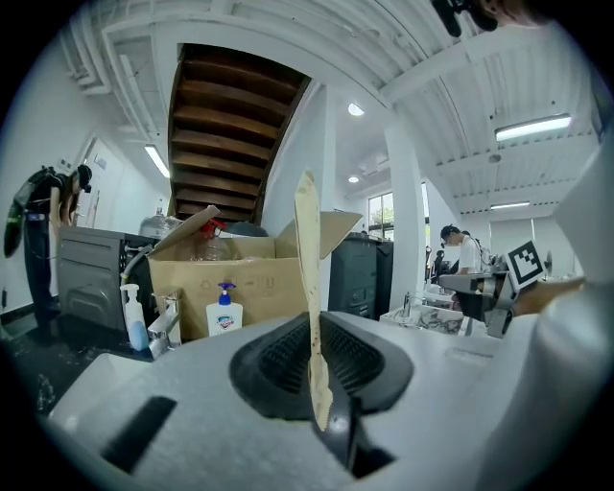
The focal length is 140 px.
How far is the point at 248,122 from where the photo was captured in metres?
1.193

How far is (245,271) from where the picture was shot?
376 mm

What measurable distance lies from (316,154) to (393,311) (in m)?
1.185

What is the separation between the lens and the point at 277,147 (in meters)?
1.439

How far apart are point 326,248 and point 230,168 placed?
1.719 m

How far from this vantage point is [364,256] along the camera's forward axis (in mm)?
1122

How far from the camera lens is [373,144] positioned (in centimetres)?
398.3

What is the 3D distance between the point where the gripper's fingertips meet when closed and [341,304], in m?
0.988

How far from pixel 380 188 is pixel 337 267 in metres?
6.250

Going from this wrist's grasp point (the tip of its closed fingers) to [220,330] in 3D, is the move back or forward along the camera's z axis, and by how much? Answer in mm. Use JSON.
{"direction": "forward", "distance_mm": 176}

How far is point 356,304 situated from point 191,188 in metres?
2.421

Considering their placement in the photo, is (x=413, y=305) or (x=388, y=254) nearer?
(x=413, y=305)

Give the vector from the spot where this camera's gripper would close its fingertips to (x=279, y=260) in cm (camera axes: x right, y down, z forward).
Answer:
(-10.0, -0.4, 31.1)

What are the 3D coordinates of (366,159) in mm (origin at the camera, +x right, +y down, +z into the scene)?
(2082, -3192, 4840)

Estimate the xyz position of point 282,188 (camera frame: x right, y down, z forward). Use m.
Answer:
(-0.321, -0.628, 1.562)

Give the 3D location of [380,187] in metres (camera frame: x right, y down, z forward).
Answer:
(3.102, -2.523, 5.876)

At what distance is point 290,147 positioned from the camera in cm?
152.7

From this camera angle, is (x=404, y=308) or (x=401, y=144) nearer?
(x=404, y=308)

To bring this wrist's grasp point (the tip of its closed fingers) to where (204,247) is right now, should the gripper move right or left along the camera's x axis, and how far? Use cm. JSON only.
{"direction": "left", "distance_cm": 49.9}

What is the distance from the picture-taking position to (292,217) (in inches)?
47.30

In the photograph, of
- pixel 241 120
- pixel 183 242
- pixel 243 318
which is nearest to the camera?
pixel 243 318

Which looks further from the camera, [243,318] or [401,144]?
[401,144]

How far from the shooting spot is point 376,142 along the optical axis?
3868mm

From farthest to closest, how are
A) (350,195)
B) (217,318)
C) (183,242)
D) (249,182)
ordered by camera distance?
1. (350,195)
2. (249,182)
3. (183,242)
4. (217,318)

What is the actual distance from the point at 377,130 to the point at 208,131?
430.9 cm

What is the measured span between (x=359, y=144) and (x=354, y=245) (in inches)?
184.35

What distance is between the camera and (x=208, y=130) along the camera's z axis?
1143 millimetres
